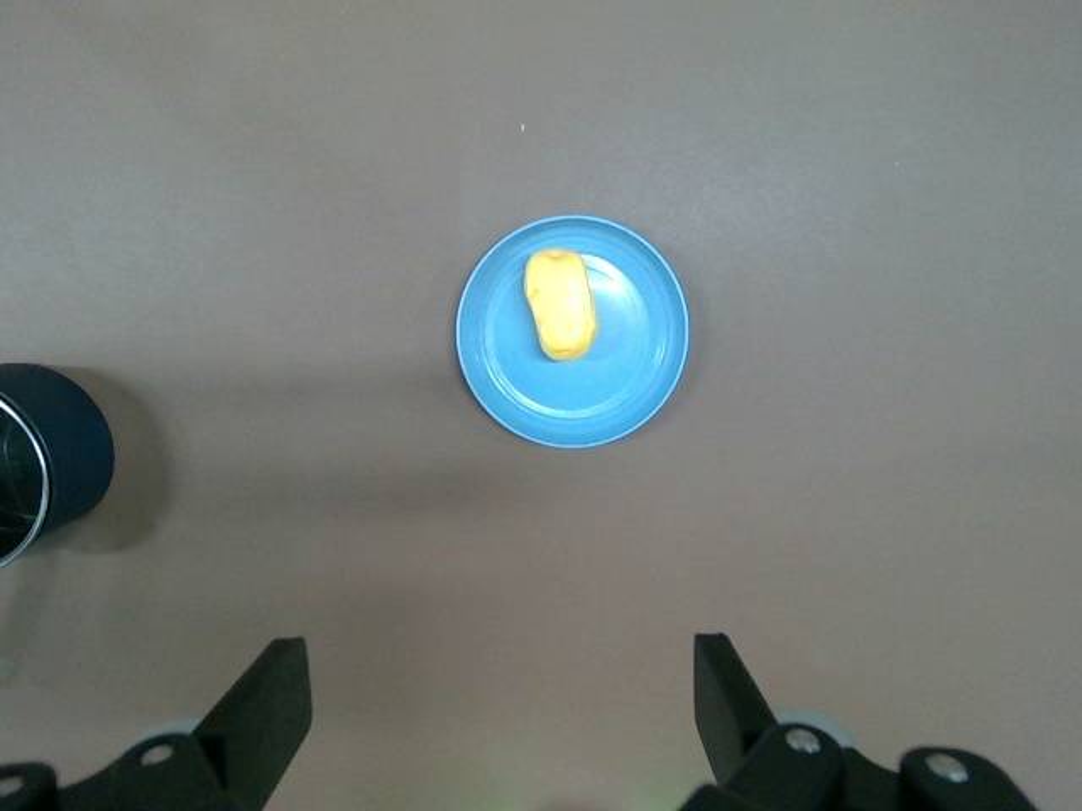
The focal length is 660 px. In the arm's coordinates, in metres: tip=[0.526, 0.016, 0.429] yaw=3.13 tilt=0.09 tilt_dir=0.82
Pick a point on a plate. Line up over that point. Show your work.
Plate: at (587, 401)
Spot straight below the gripper: (555, 389)
Gap right in the picture ≈ 0.028 m
Gap up in the picture ≈ -0.012 m
Picture right, in the arm's axes = (cos(yaw), sin(yaw)) = (cos(3.13), sin(3.13)) = (-1.000, 0.012)
Picture up, in the arm's axes = (-sin(yaw), cos(yaw)) = (-0.012, -1.000)
Move = gap right · picture right + gap up · picture up = 0.028 · (-1.000, 0.012) + (-0.012) · (-0.012, -1.000) = (-0.028, 0.012) m
New position = tip + move = (0.526, 0.016) + (-0.028, 0.012) = (0.498, 0.028) m
Length of the move = √((-0.028)² + 0.012²) = 0.030 m
Lined up before the move (within 0.02 m)? 0.030 ≥ 0.02, so no
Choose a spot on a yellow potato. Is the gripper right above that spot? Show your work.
Yellow potato: at (558, 286)
Spot straight below the gripper: (555, 389)
Gap right in the picture ≈ 0.004 m
Gap up in the picture ≈ 0.090 m
Picture right, in the arm's axes = (cos(yaw), sin(yaw)) = (cos(3.13), sin(3.13)) = (-1.000, 0.012)
Picture up, in the arm's axes = (-sin(yaw), cos(yaw)) = (-0.012, -1.000)
Move = gap right · picture right + gap up · picture up = 0.004 · (-1.000, 0.012) + 0.090 · (-0.012, -1.000) = (-0.005, -0.090) m
New position = tip + move = (0.526, 0.016) + (-0.005, -0.090) = (0.521, -0.074) m
Length of the move = √((-0.005)² + (-0.090)²) = 0.090 m
Lined up (within 0.02 m)? 0.090 ≥ 0.02, so no
